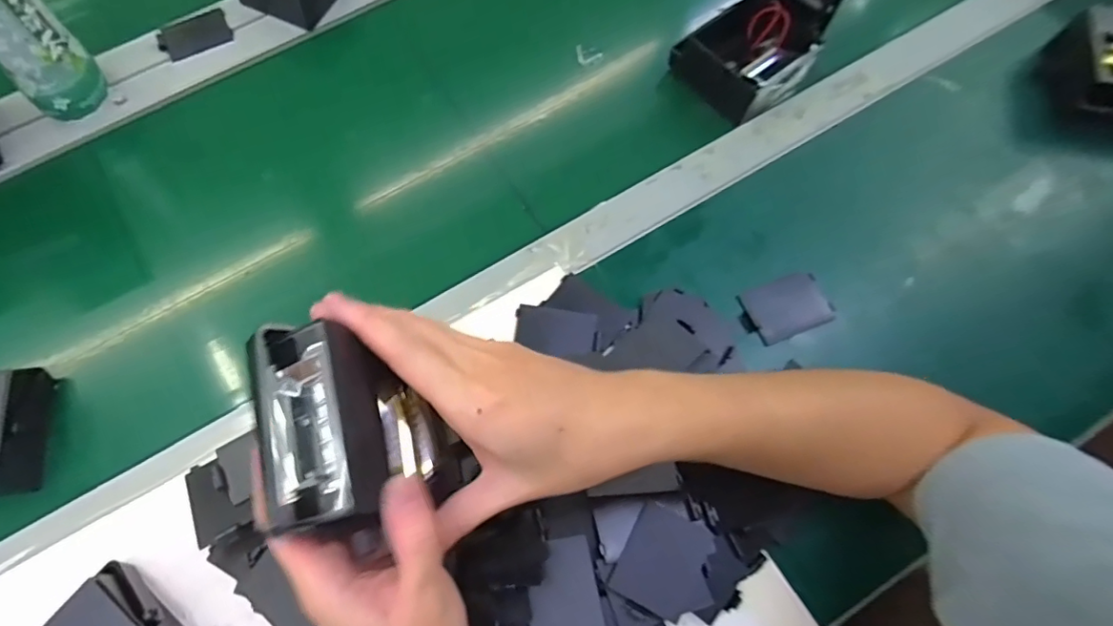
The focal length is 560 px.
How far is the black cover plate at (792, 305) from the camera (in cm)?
42.6
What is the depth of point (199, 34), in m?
0.529
